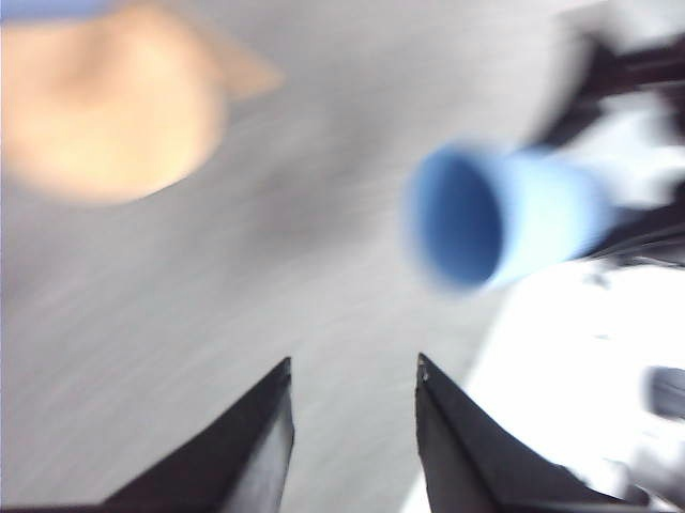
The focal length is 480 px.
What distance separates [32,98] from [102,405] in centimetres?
20.7

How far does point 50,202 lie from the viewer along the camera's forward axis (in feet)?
1.073

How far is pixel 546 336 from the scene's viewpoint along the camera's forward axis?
0.502 meters

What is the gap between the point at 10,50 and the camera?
1.052ft

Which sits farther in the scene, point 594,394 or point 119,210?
point 594,394

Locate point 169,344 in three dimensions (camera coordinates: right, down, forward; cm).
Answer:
(-13.2, 6.3, 34.4)

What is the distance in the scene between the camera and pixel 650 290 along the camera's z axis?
0.587 meters

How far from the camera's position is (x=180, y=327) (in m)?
0.349

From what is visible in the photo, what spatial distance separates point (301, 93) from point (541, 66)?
1.033ft

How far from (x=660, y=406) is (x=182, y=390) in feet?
1.720

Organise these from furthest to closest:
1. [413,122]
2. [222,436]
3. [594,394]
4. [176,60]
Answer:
[594,394] > [413,122] > [176,60] > [222,436]

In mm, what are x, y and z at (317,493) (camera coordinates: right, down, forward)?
(-30, 182, 373)

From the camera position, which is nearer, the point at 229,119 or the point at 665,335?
the point at 229,119

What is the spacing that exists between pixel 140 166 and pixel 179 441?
7.66 inches

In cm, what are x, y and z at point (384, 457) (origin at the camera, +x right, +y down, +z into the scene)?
(2.3, 16.7, 40.1)

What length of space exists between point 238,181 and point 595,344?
412mm

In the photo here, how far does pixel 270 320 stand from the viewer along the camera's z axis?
1.243 ft

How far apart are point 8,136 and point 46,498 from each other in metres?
0.229

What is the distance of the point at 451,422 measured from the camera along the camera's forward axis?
3.62 inches

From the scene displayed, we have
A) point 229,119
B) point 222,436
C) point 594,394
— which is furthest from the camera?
point 594,394

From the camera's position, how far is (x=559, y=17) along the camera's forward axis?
1.998ft

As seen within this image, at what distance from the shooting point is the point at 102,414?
31.9 centimetres

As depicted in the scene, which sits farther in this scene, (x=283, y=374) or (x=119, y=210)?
(x=119, y=210)
